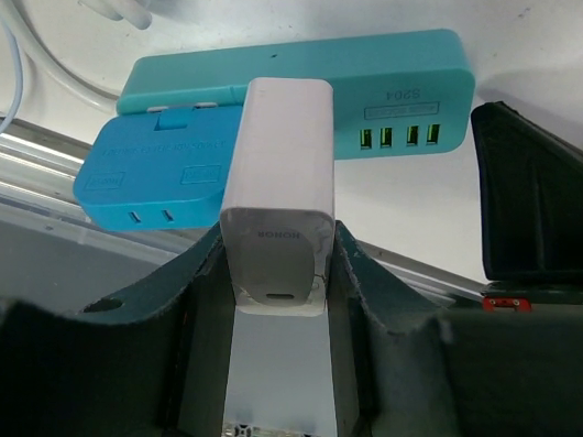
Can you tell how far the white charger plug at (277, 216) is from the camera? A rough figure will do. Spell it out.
one hundred eight millimetres
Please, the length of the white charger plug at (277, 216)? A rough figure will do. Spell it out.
seventy-four millimetres
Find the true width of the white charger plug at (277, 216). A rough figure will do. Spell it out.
twenty-eight millimetres
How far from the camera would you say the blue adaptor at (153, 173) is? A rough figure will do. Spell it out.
one hundred sixty-one millimetres
